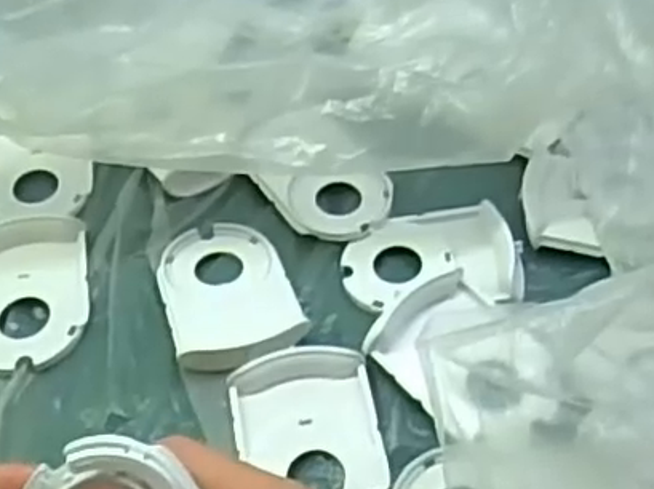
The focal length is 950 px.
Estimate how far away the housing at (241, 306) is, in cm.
44.4
